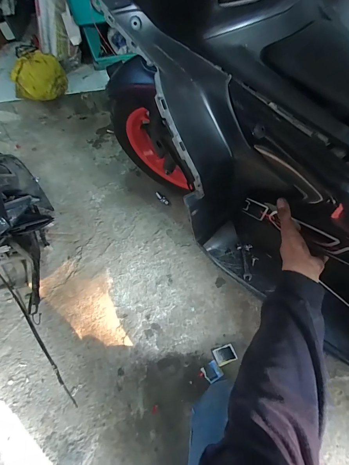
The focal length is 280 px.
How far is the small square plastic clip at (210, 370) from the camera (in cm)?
78.4
